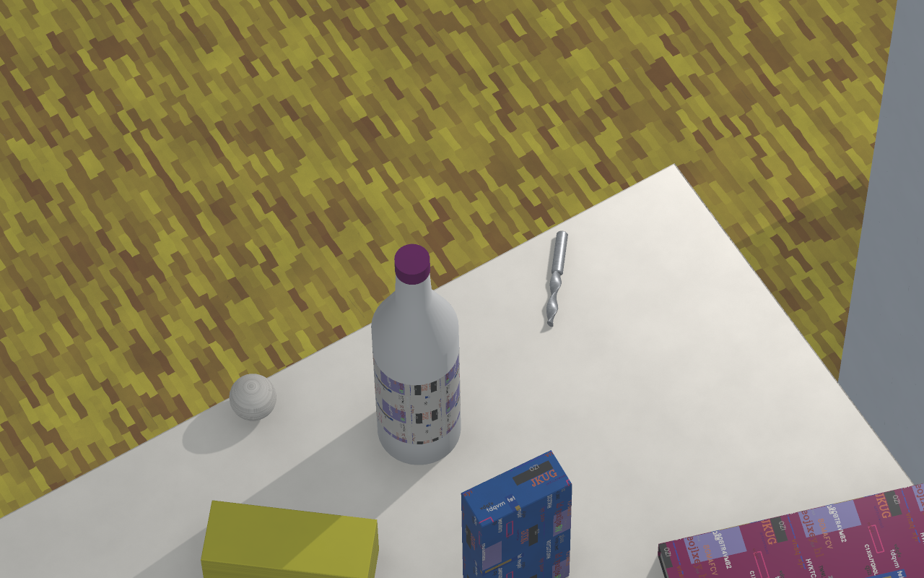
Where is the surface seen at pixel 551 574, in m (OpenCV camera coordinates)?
(0.079, 0.251, 3.387)

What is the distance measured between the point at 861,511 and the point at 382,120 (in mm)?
1294

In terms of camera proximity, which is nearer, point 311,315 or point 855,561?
point 855,561

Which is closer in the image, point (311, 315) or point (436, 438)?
point (436, 438)

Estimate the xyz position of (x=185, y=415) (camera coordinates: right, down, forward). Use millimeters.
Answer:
(-314, 144, 4364)

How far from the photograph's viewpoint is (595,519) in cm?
343.9

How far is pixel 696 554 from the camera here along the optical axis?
11.138 feet

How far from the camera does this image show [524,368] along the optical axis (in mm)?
3517

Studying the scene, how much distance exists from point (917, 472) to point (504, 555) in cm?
100.7

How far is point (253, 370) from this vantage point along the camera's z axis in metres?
4.39

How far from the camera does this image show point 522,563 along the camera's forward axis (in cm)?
333.9

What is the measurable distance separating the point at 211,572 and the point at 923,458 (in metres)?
1.07

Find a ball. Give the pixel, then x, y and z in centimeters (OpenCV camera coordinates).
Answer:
[253, 397], at (-18.8, 9.7, 345.9)

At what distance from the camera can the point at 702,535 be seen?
134.03 inches

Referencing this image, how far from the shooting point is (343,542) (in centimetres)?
336.3

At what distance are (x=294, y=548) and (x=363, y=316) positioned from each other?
108.4 cm

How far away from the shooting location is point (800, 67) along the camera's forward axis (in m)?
4.59

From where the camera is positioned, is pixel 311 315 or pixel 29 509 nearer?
pixel 29 509
